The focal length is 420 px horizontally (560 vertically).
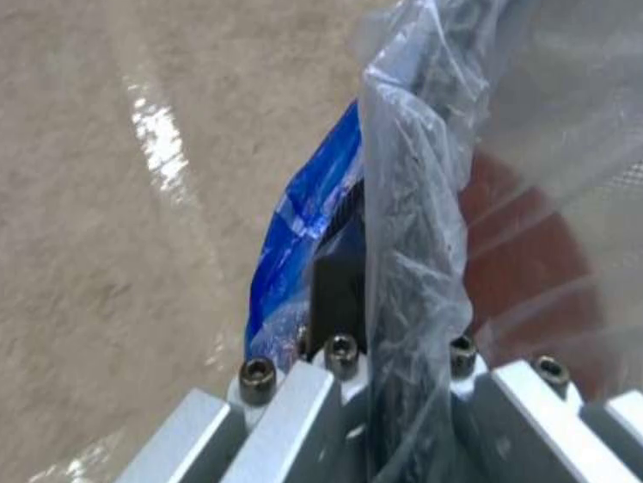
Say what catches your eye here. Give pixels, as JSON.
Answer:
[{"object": "trash bin", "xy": [524, 222]}]

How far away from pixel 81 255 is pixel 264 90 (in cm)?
27.1

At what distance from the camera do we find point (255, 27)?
61.4 centimetres

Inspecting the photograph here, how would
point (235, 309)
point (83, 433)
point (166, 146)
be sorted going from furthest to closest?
point (166, 146) → point (235, 309) → point (83, 433)

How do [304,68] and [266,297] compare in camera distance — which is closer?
[266,297]

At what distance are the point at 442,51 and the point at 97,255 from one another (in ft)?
1.407

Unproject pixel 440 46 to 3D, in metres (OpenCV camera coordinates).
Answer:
(0.030, -0.037, 0.105)

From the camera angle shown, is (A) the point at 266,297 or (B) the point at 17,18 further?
(B) the point at 17,18

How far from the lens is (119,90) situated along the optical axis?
1.725 feet

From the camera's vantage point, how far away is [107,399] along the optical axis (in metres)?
0.392

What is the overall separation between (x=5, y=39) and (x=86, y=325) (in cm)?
31.0

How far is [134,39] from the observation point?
0.561 metres

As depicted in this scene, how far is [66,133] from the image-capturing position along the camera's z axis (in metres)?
0.489

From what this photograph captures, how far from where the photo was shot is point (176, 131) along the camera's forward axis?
0.519 meters

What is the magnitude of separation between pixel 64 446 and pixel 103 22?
403 millimetres

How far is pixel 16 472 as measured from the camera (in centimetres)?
35.8

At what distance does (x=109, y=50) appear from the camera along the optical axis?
1.794 feet

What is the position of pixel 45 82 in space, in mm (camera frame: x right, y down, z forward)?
(-328, -142, 509)
